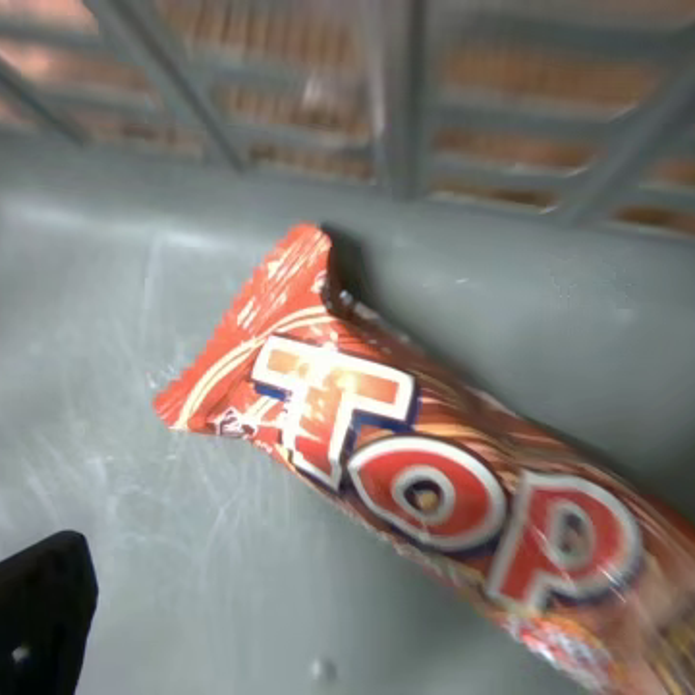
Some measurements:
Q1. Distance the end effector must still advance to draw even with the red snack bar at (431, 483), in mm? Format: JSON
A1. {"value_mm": 30}

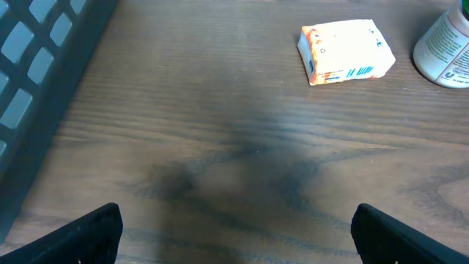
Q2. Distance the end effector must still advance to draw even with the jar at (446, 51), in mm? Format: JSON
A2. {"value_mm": 134}

